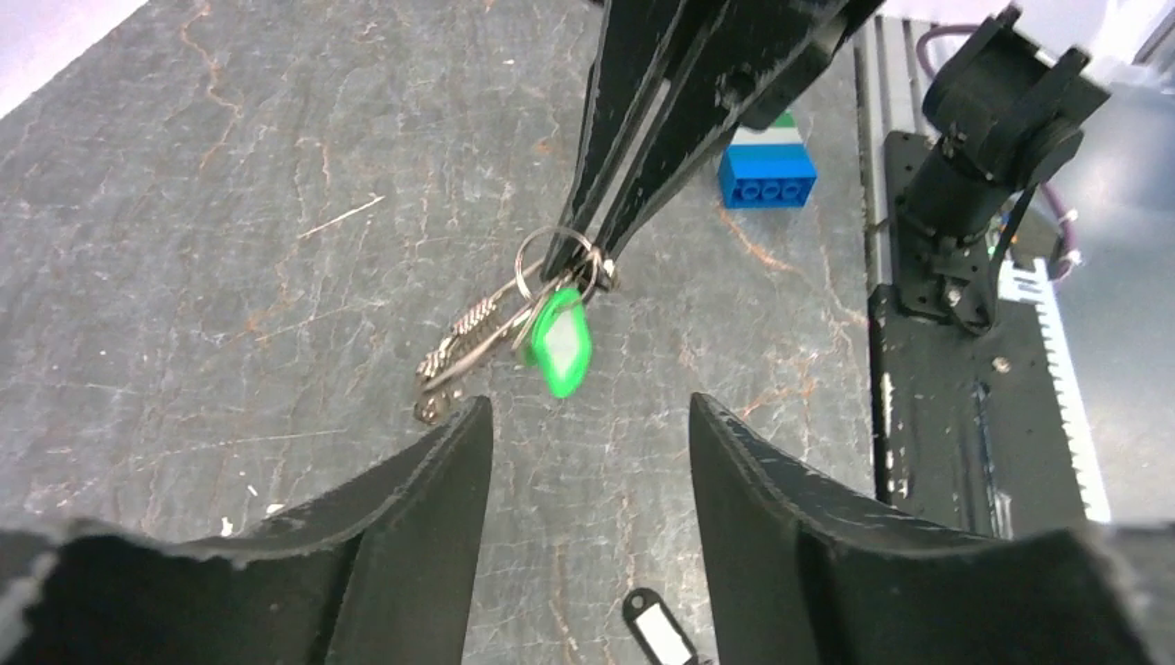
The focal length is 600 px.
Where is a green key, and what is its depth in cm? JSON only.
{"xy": [560, 338], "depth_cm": 17.0}
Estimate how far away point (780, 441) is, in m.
0.36
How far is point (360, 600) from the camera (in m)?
0.07
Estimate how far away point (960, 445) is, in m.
0.36
